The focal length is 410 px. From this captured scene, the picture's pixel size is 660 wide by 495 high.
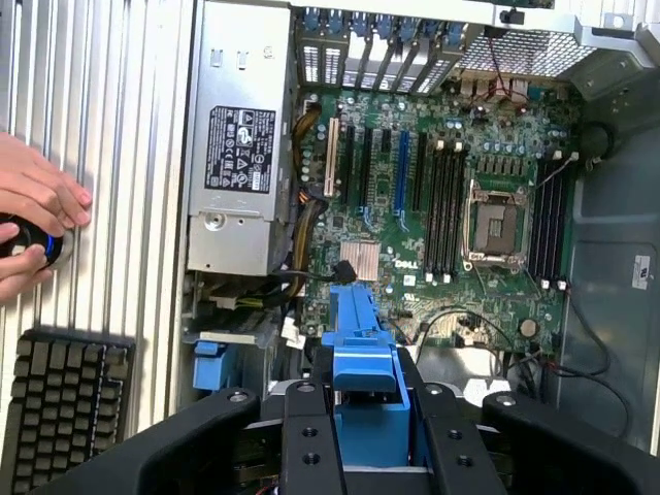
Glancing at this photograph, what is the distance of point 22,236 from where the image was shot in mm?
424

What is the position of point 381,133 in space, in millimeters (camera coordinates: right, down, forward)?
(59, -135, 463)

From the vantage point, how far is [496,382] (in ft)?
1.30

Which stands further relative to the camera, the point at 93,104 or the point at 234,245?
the point at 93,104

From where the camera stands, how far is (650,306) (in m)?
0.35

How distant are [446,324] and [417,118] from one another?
24.1 centimetres

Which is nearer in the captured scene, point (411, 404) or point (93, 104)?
point (411, 404)

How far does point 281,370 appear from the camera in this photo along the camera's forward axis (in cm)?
44.5

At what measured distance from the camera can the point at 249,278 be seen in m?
0.46

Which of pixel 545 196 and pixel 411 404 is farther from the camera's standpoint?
pixel 545 196

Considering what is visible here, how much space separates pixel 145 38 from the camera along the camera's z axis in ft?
1.56

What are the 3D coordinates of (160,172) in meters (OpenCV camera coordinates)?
(-0.201, -0.094, 0.479)

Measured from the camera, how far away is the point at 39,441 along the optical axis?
0.45 meters

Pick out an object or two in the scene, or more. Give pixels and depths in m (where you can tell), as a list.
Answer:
- motherboard (464, 206): 0.469 m
- carrier (361, 340)

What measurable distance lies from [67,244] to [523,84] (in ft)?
1.79

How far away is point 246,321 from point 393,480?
0.31m

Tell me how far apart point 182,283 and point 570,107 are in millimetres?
469

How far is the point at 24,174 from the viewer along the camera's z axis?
432 millimetres
